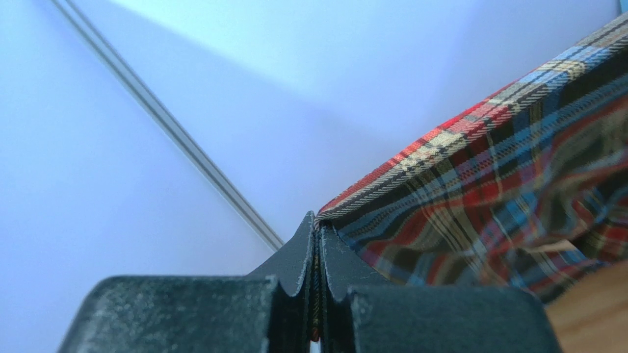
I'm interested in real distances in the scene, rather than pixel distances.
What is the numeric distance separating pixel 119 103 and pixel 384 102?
1.941 ft

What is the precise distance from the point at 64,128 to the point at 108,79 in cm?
15.4

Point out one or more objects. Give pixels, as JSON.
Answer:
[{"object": "cloth", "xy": [501, 191]}]

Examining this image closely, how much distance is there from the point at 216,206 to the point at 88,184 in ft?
0.98

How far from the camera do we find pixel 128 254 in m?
0.86

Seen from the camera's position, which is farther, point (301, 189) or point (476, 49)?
point (301, 189)

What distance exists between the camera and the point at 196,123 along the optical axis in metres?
0.75

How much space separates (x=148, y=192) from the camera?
785 mm

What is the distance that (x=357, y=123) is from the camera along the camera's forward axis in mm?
788

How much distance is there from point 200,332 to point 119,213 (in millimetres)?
917

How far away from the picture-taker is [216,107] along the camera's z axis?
73.6 cm

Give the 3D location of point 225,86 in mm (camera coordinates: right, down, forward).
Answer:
(-208, -209, 714)

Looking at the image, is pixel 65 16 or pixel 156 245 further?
pixel 156 245

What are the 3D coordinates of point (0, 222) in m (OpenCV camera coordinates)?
(-0.767, 0.103, 0.761)

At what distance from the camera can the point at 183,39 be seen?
2.164 feet

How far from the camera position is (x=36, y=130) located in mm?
675

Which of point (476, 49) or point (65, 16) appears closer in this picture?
point (65, 16)

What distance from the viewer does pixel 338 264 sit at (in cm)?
8.6
